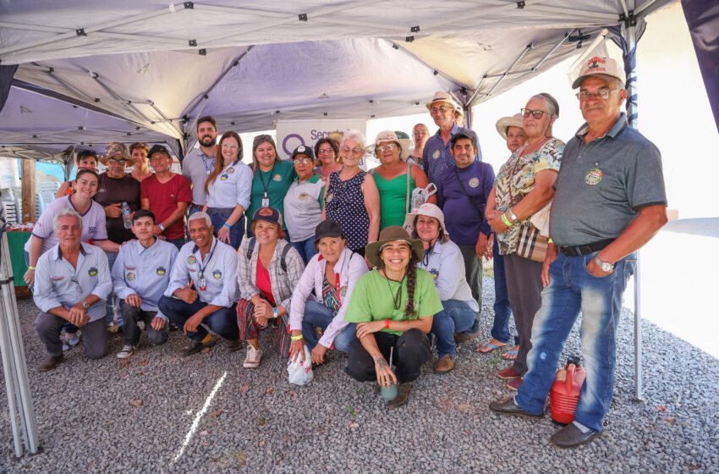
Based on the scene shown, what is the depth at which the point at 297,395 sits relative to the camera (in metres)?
2.86

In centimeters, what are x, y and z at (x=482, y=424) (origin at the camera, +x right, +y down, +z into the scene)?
(74, 113, 243)

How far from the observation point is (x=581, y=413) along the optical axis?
2.19 meters

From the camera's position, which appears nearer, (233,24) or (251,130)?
(233,24)

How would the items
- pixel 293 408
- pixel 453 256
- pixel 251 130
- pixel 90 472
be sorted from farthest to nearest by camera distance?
pixel 251 130 > pixel 453 256 > pixel 293 408 > pixel 90 472

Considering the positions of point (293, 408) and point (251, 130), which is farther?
point (251, 130)

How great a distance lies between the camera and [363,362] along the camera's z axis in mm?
2721

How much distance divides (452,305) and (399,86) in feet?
15.2

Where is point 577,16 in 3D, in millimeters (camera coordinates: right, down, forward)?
(1493, -1510, 2768)

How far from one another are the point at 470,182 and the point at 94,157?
13.3ft

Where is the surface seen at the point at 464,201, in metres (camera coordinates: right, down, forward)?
(0.89, -0.30, 3.43)

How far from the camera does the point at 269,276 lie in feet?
11.2

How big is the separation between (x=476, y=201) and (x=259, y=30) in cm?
213

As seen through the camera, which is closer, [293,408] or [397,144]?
[293,408]

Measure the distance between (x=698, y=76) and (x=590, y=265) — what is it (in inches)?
92.7

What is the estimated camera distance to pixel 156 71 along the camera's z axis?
5270 mm

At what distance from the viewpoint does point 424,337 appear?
8.79ft

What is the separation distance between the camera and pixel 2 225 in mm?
2121

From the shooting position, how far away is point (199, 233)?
3551 mm

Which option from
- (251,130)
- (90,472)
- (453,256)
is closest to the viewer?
(90,472)

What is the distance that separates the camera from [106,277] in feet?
12.1

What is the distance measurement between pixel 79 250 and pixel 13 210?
10.3 meters

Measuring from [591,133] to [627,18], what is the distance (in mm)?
1349
